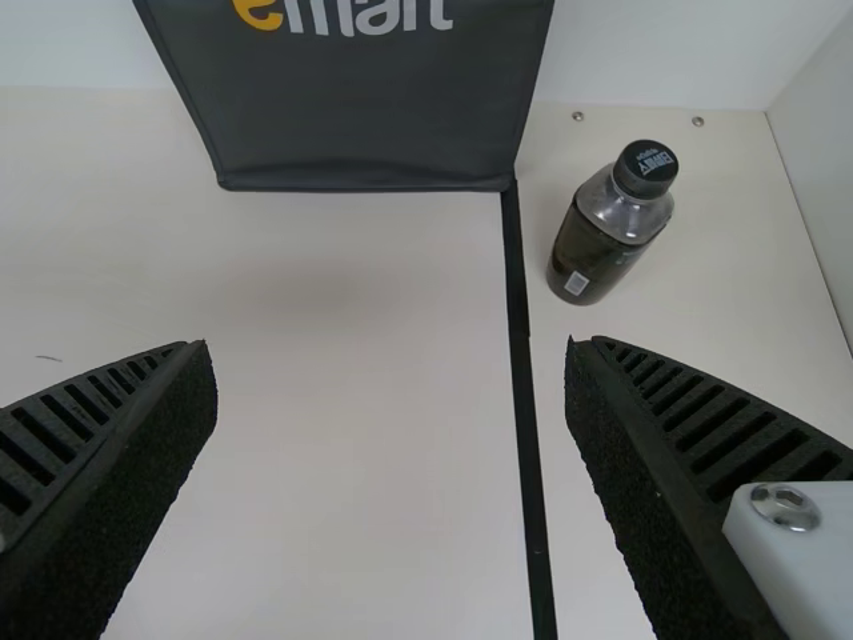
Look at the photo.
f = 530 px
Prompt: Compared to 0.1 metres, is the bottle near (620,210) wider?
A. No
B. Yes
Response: A

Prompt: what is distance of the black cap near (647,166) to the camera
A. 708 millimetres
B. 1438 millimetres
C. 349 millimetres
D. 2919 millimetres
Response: C

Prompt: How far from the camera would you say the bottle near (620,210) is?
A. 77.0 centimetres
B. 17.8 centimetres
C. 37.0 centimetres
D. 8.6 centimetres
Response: C

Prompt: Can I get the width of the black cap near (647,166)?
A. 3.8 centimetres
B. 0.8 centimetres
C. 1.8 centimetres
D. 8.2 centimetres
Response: A

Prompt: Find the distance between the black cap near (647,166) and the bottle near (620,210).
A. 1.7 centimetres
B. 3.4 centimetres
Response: B

